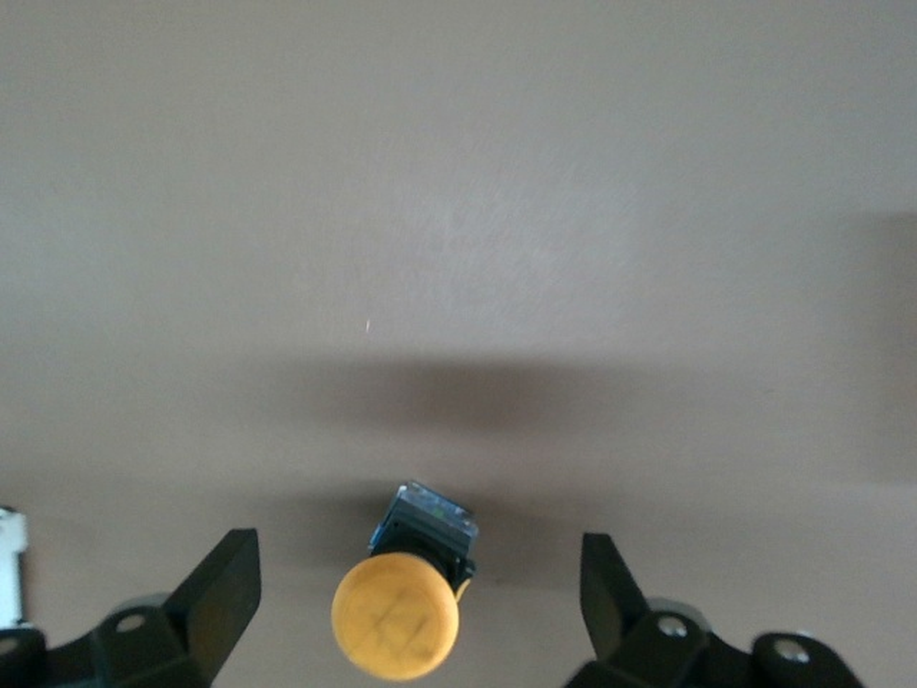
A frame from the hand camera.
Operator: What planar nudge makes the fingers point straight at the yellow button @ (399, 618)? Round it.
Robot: left by 1cm and down by 2cm
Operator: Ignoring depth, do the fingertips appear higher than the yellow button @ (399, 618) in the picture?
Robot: yes
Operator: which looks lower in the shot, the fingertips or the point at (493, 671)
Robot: the point at (493, 671)
